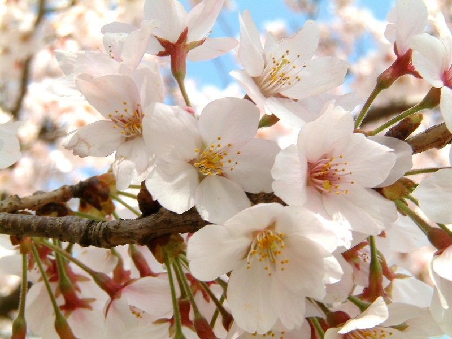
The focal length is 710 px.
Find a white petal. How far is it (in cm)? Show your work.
Position in the image: (251, 298)
Edge pixels: (242, 260), (260, 333)
Span in the image = √((260 − 242)² + (333 − 260)²) = 75 px
Real span ≈ 1.6 cm
Depth = focal length × real span / span in the image = 710 × 1.6 / 75 = 15.1 cm
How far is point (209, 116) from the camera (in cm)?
15.6
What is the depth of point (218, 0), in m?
0.176
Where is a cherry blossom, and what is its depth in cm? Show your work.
Position in the image: (267, 263)
Edge pixels: (188, 258), (340, 269)
Span in the image = √((340 − 188)² + (269 − 258)²) = 152 px
Real span ≈ 3.2 cm
Depth = focal length × real span / span in the image = 710 × 3.2 / 152 = 14.9 cm
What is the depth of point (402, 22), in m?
0.168
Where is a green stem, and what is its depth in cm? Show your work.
Position in the image: (399, 117)
Edge pixels: (371, 134), (424, 104)
Span in the image = √((424 − 371)² + (134 − 104)²) = 61 px
Real span ≈ 1.4 cm
Depth = focal length × real span / span in the image = 710 × 1.4 / 61 = 16.3 cm
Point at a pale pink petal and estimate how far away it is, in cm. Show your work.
Position in the image: (250, 46)
Edge pixels: (244, 11), (255, 75)
Span in the image = √((255 − 244)² + (75 − 11)²) = 65 px
Real span ≈ 1.5 cm
Depth = focal length × real span / span in the image = 710 × 1.5 / 65 = 16.4 cm
